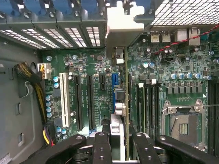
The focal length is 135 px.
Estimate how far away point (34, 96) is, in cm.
20.0
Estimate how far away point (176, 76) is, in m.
0.23
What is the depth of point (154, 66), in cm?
22.4
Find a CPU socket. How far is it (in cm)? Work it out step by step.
Position in the image: (183, 124)
Endpoints: (161, 124), (205, 124)
Size in the image = 205 - 161 = 44 px
Real size ≈ 7.8 cm
Distance = focal length × real size / size in the image = 135 × 7.8 / 44 = 23.9 cm
